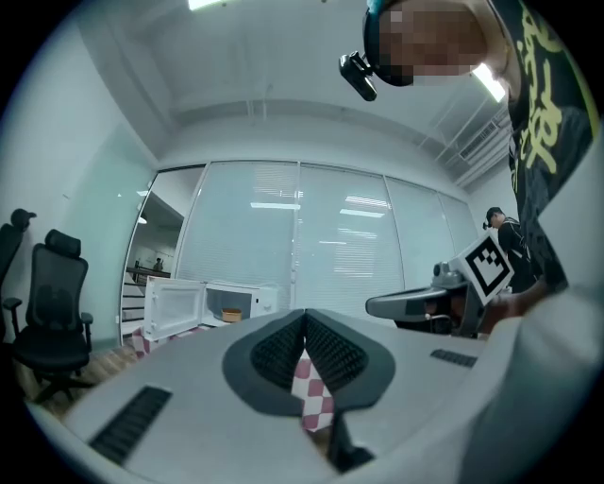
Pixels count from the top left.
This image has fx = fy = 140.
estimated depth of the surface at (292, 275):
112.7 centimeters
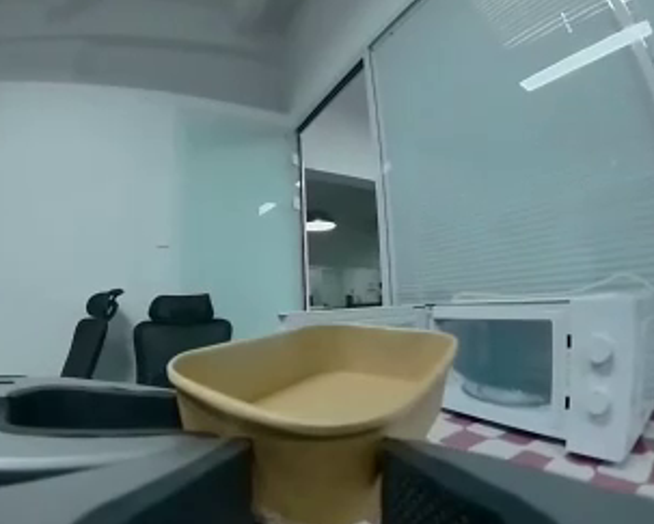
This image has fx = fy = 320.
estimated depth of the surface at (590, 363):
39.3 centimeters
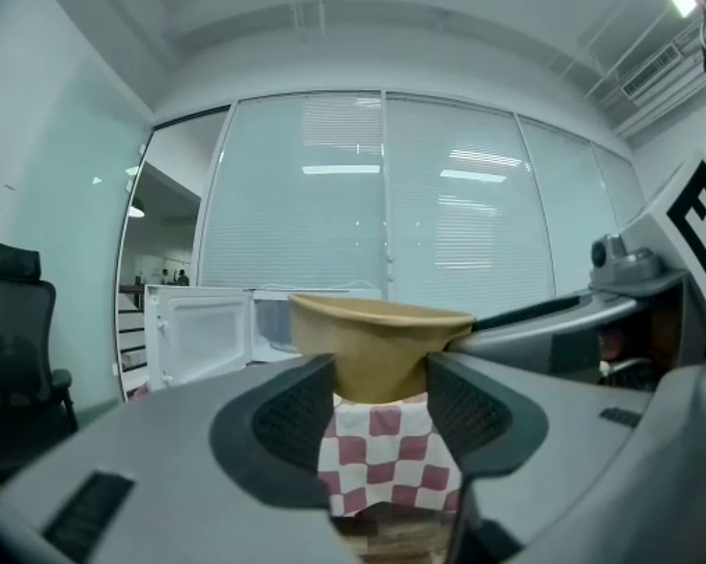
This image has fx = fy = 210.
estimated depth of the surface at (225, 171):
110.6 centimeters
